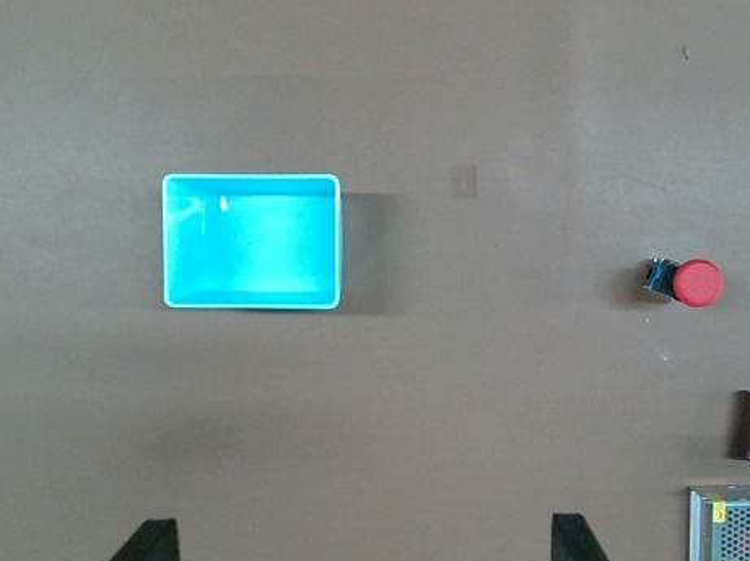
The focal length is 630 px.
* **remaining stroke from the jaw tips to the red button:** 0.339 meters
* **sideways alignment to the red button:** right 0.240 meters
* **Vertical TCP aim correction toward the red button (wrist cam):** up
